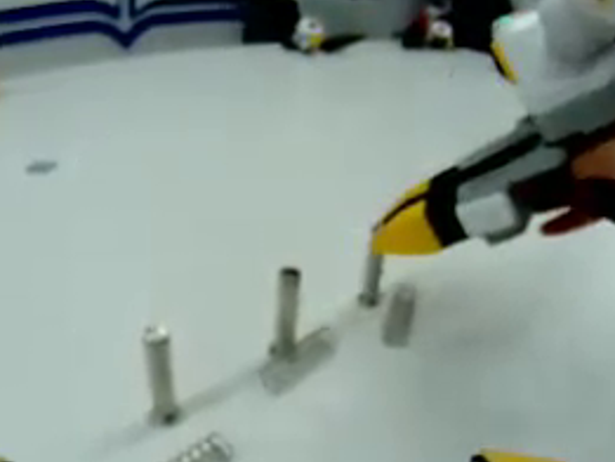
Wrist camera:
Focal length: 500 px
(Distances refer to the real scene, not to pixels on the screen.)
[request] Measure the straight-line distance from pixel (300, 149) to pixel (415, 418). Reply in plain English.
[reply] It comes to 0.402 m.
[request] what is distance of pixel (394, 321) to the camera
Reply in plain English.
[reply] The camera is 0.313 m from pixel (394, 321).
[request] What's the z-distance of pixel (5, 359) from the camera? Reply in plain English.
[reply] Close to 0.251 m.
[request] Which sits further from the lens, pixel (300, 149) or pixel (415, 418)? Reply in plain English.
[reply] Pixel (300, 149) lies farther out.
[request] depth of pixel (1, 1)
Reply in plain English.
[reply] Its depth is about 1.676 m.
